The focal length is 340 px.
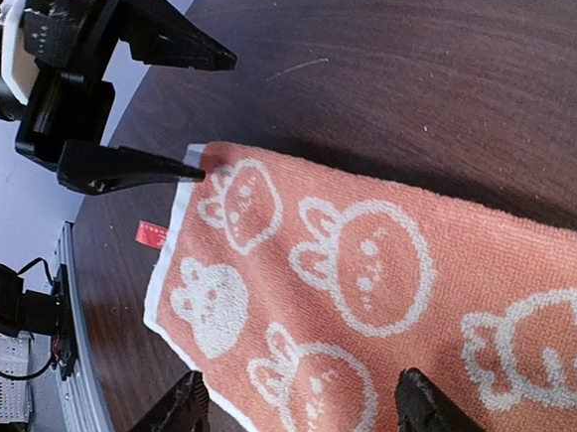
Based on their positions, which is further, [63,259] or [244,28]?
[63,259]

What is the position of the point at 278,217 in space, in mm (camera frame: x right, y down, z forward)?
(-5, 1, 156)

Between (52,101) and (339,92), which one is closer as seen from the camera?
(52,101)

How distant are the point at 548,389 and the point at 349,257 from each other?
8.8 cm

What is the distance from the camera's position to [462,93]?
5.04 inches

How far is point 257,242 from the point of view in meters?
0.161

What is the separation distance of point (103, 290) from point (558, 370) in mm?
389

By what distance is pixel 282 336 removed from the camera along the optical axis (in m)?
0.137

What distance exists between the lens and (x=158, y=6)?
6.02 inches

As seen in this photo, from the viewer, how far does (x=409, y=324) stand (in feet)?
0.351

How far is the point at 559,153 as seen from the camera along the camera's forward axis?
0.095m

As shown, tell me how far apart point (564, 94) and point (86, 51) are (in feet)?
0.715

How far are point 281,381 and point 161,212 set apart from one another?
0.636 feet

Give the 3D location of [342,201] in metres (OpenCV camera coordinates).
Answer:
(0.022, -0.006, 0.134)

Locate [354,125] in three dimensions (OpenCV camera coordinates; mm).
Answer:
(33, -46, 165)

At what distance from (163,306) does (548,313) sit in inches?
7.87

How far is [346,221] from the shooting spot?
0.132m

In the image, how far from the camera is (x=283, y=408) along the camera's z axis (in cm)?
12.7

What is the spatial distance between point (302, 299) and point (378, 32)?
6.00 inches

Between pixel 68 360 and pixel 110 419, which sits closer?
pixel 110 419

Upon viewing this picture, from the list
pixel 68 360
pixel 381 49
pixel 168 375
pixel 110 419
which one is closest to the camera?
pixel 381 49

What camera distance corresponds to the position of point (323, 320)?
0.129 m

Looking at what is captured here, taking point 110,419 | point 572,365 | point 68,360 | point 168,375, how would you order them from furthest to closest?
1. point 68,360
2. point 110,419
3. point 168,375
4. point 572,365
